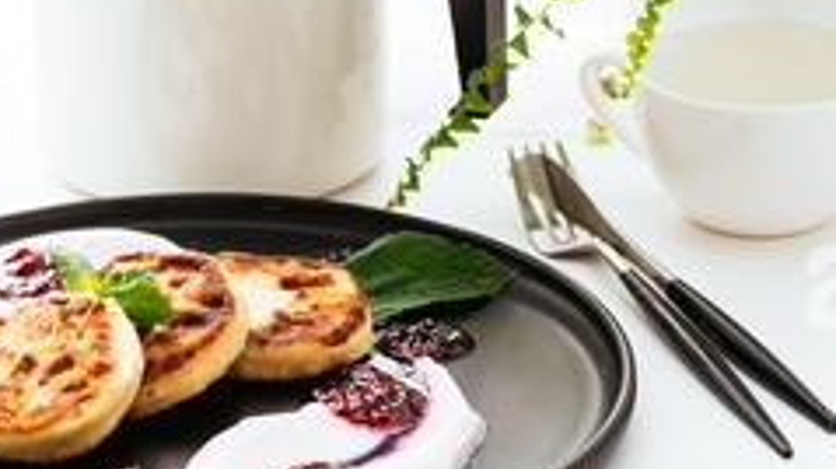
1. distance from camera to the cheese pancake @ column 43, row 379 (centimeters)? Format: JSON
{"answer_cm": 112.3}
2. distance from camera to the white sour cream dollop @ column 341, row 460 (centimeters)? Format: JSON
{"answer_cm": 111.1}
3. distance from camera to the silver fork @ column 634, row 281 (centimeters)? Format: JSON
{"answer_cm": 122.4}
4. distance from camera to the spot at pixel column 491, row 467 (centimeters)? Format: JSON
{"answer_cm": 112.1}
5. distance from camera to the spot at pixel column 323, row 113 (centimeters)? Format: JSON
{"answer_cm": 128.4}
6. distance from camera to the spot at pixel column 369, row 369 (centimeters)? Format: JSON
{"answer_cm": 116.1}
